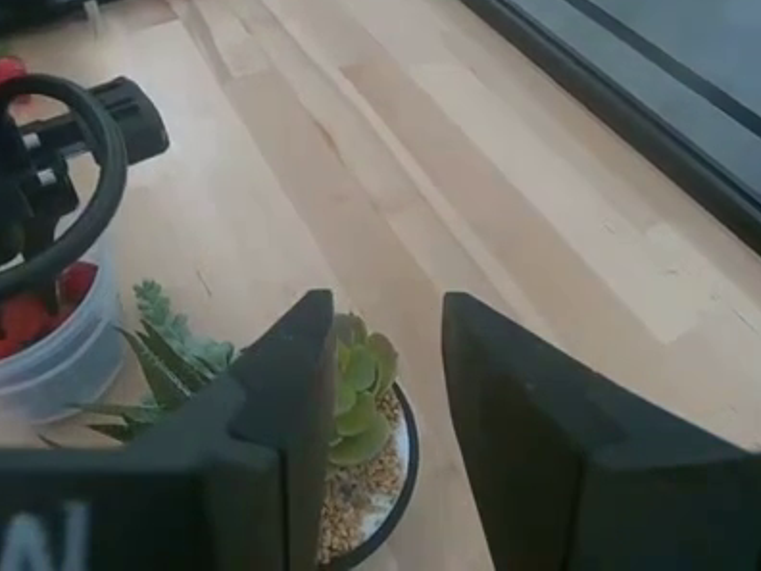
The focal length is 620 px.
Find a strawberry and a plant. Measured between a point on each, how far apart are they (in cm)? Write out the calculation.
Strawberry: pixel (79, 289), depth ~ 30.9 cm
Plant: pixel (366, 356), depth ~ 25.9 cm
Offset in the image plane ~ 14.2 cm
Depth offset = 30.9 - 25.9 = 5.0 cm
Straight-line distance = sqrt(offset in the image plane**2 + depth offset**2) = sqrt(14.2**2 + 5.0**2) = 15.1 cm
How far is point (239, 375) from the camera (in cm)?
7.0
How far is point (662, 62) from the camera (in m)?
2.094
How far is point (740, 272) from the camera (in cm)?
38.0
